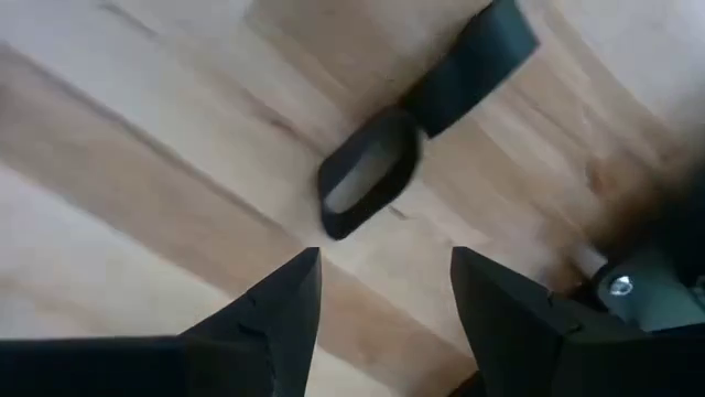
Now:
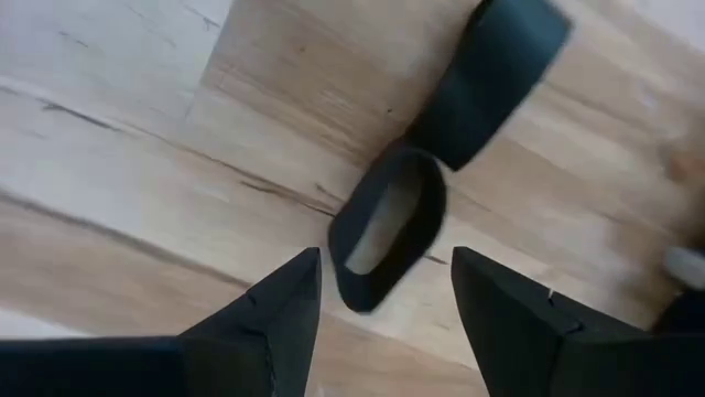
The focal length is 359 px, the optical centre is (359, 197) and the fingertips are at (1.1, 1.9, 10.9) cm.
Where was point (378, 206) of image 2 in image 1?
[362, 157]
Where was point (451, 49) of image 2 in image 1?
[448, 41]
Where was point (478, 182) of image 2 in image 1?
[442, 153]
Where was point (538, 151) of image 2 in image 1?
[494, 139]
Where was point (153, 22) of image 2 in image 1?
out of view
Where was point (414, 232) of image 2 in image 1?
[384, 185]
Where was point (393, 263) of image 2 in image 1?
[363, 207]
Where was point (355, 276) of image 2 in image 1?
[333, 213]
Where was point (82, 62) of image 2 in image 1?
out of view
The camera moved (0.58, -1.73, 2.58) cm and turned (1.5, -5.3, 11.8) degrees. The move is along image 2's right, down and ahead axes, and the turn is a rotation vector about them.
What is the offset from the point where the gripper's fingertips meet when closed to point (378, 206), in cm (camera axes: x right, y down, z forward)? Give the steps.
In image 1: (362, 157)
Lens distortion: small
With the camera's turn undone = (362, 157) rotated by (-1.5, 5.3, -11.8) degrees = (388, 163)
Parallax in y = 163 - 206 = -43 px
Pixels from centre = 163 - 197 = -34 px
Depth = (focal length · move down - pixels from centre · move ahead) / parallax = (359 · (-1.73) - (-34) · 2.58) / (-43) = (-621.07 - (-87.72)) / (-43) = -533.35 / (-43) = 12.4 cm
Right of the camera = (x - centre x) · depth / focal length = (378 - 359) · 12.4 / 359 = 0.7 cm
Down from the camera = (y - centre y) · depth / focal length = (206 - 197) · 12.4 / 359 = 0.3 cm
Offset = (right, down, depth) - fingertips = (0.7, 0.3, 12.4) - (1.1, 1.9, 10.9) = (-0.4, -1.6, 1.5) cm
Between the fingers? no
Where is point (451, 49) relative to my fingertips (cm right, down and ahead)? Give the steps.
In image 1: (448, 41)
Lens distortion: small
With the camera's turn undone = (448, 41) rotated by (-1.5, 5.3, -11.8) degrees = (449, 30)
Parallax in y = 30 - 49 = -19 px
Pixels from centre = 30 - 197 = -167 px
Depth = (focal length · move down - pixels from centre · move ahead) / parallax = (359 · (-1.73) - (-167) · 2.58) / (-19) = (-621.07 - (-430.86)) / (-19) = -190.21 / (-19) = 10.0 cm
Right of the camera = (x - centre x) · depth / focal length = (451 - 359) · 10.0 / 359 = 2.6 cm
Down from the camera = (y - centre y) · depth / focal length = (49 - 197) · 10.0 / 359 = -4.1 cm
Offset = (right, down, depth) - fingertips = (2.6, -4.1, 10.0) - (1.1, 1.9, 10.9) = (1.5, -6.0, -0.9) cm
Between the fingers? no
